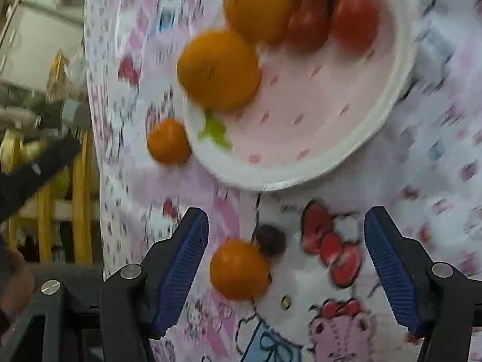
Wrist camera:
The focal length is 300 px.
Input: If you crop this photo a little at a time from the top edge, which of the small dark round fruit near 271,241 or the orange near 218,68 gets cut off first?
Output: the orange
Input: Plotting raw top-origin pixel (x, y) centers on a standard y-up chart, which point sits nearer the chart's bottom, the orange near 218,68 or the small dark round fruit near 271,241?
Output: the orange
